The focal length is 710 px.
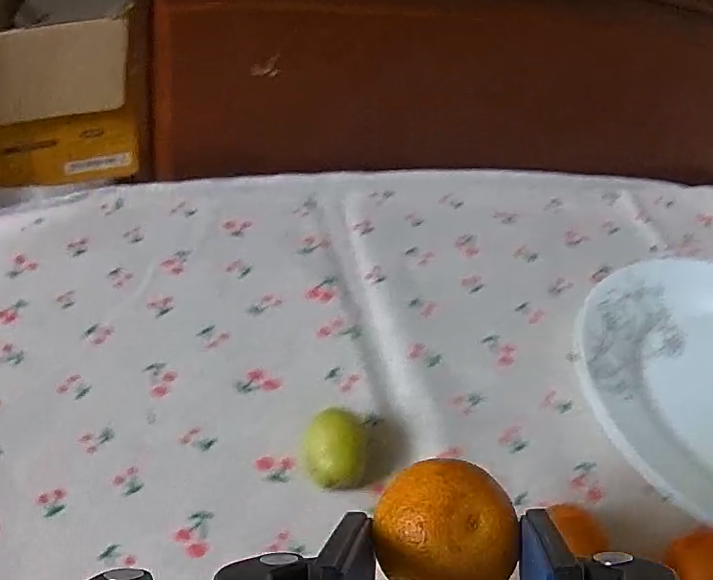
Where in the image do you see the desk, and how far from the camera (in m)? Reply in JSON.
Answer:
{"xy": [118, 346], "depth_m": 0.310}

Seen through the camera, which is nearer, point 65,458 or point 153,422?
point 65,458

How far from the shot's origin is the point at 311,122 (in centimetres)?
41.3

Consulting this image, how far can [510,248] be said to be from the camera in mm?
394

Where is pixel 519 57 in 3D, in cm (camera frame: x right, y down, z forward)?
(9.4, -14.1, 40.5)

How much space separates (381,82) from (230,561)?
0.918 ft

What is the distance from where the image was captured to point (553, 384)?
1.035ft

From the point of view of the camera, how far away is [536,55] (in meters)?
0.41

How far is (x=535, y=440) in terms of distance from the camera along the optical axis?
0.29 metres

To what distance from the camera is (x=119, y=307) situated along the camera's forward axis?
12.99 inches

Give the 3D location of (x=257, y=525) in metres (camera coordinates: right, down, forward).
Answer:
(-0.037, 0.083, 0.245)

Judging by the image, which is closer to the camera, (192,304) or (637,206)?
(192,304)

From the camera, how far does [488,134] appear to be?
0.44 meters

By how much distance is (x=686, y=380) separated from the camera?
0.32 metres

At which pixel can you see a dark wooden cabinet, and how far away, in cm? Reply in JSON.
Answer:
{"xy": [452, 78], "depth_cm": 40.9}

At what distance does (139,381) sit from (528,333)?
18.4 centimetres

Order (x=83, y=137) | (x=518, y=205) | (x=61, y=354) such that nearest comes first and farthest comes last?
(x=61, y=354), (x=518, y=205), (x=83, y=137)

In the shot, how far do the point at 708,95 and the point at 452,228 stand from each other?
21.5cm

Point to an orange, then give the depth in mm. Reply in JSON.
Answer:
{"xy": [447, 533], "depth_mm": 138}

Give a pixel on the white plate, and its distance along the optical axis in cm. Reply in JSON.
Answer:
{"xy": [691, 308], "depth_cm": 36.3}

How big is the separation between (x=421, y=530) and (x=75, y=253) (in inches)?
11.00
